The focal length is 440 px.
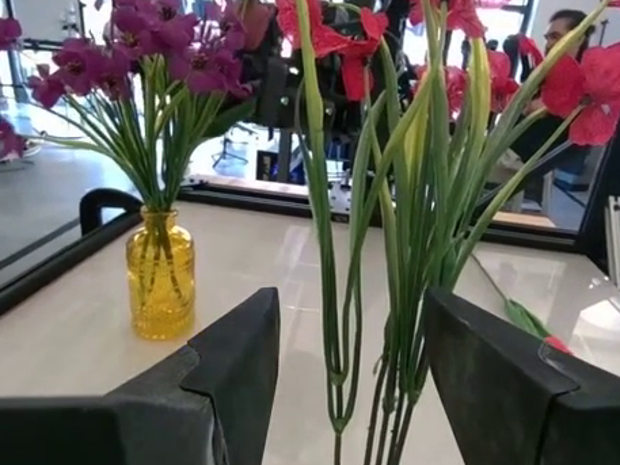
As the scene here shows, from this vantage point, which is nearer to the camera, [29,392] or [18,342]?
[29,392]

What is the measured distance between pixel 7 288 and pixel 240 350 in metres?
0.500

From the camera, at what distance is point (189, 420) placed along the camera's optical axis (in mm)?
51

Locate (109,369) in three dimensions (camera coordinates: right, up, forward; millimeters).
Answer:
(-179, -122, 390)

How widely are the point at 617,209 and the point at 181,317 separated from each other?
670 millimetres

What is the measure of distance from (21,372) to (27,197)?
2.748 metres

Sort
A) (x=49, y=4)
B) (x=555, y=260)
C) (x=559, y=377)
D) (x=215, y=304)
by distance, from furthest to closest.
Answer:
1. (x=49, y=4)
2. (x=555, y=260)
3. (x=215, y=304)
4. (x=559, y=377)

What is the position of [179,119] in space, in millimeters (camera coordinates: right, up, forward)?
(-100, 86, 337)

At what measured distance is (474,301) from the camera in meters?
0.558

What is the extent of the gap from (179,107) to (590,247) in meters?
0.692

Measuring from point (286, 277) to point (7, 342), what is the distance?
30.6 cm

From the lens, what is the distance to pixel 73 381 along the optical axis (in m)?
0.373

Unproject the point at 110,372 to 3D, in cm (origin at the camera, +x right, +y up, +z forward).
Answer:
(-17.7, -12.4, 38.9)

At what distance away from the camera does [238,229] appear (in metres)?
0.700

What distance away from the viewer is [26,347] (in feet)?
1.332

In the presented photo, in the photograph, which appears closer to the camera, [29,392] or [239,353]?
[239,353]

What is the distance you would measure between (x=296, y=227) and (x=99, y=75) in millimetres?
459

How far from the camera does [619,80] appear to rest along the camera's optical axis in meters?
0.151

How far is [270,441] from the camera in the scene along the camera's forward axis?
13.27 inches

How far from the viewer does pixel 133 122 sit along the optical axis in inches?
13.00

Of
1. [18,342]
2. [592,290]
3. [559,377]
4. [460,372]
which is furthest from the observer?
[592,290]

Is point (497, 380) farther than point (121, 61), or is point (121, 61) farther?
point (121, 61)

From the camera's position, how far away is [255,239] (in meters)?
0.673
